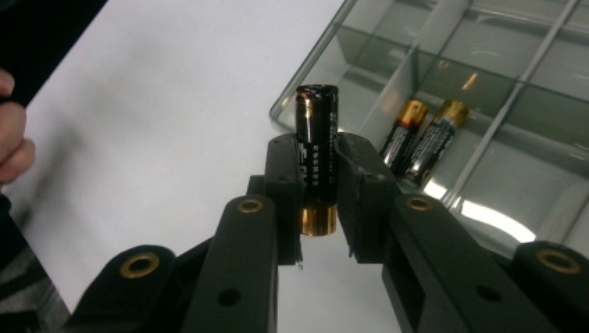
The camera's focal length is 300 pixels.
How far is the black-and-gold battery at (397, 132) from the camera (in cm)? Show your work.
Actual size ≈ 1.3 cm
Edges: (390, 129), (412, 140)
Size in the image = √((412 - 390)² + (140 - 129)²) = 25 px
Depth = focal length · actual size / size in the image = 300 · 1.3 / 25 = 15.6 cm
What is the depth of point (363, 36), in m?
0.159
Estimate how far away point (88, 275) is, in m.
0.234
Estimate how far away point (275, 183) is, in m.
0.078
